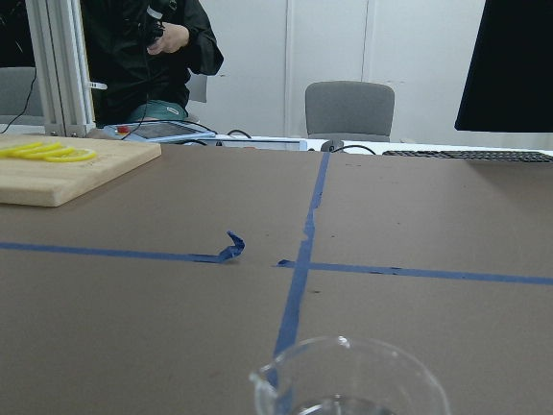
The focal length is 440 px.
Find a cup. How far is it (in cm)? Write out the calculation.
Position in the image: (350, 402)
Edges: (254, 398), (446, 398)
Apparent size = 446 - 254 = 192 px
Physical size ~ 8.8 cm
Distance from the camera = focal length * physical size / apparent size = 440 * 8.8 / 192 = 20.2 cm
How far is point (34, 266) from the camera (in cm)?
30.5
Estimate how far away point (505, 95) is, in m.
0.715
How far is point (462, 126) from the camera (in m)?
0.731
